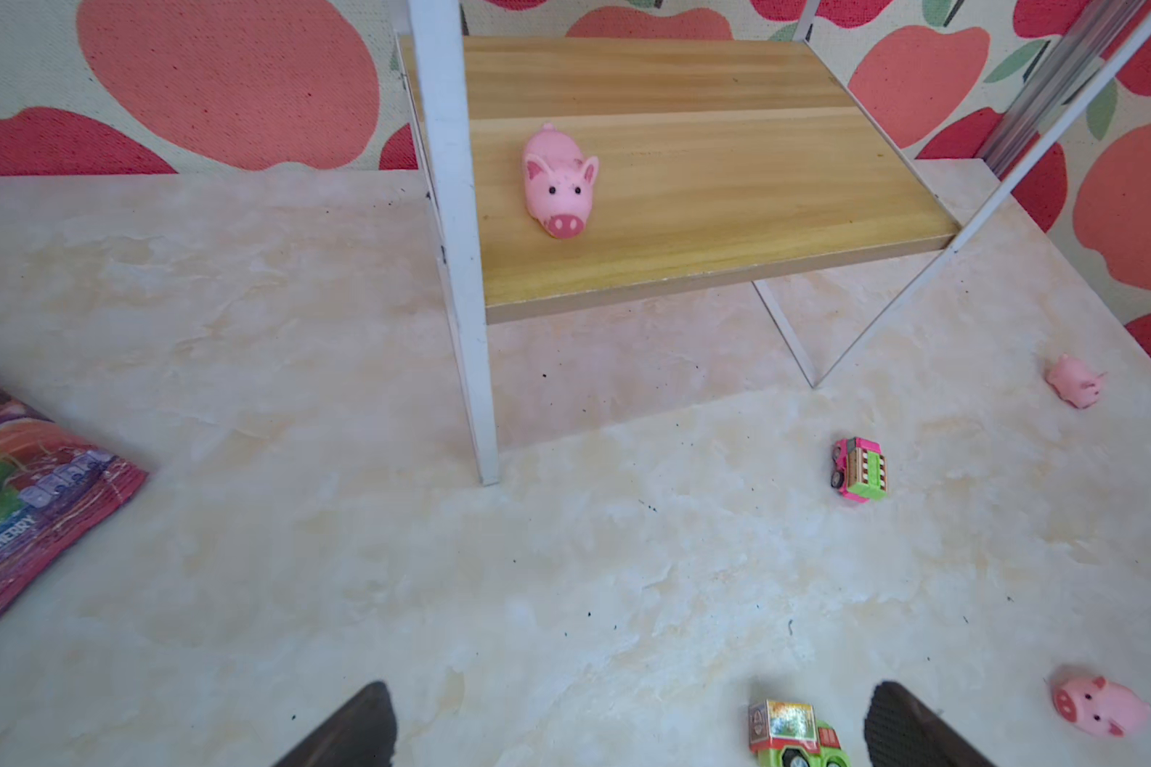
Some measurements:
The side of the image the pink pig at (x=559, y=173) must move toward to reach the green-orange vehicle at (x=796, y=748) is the right.
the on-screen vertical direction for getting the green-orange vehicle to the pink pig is up
